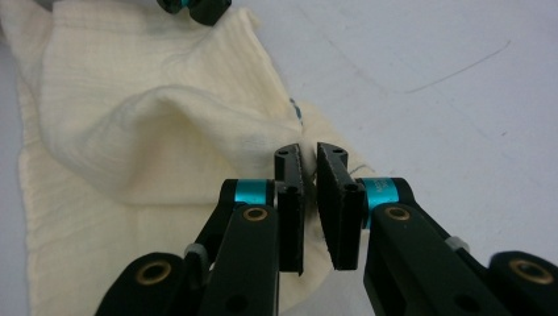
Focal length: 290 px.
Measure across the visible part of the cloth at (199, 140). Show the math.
True size ~ 18.6 cm
Opposite edges: (20, 159), (330, 127)
Apparent size = sqrt((330 - 20)**2 + (159 - 127)**2) = 312 px
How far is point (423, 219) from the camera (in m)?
0.065
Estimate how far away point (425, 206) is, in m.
0.156
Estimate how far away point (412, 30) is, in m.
0.233
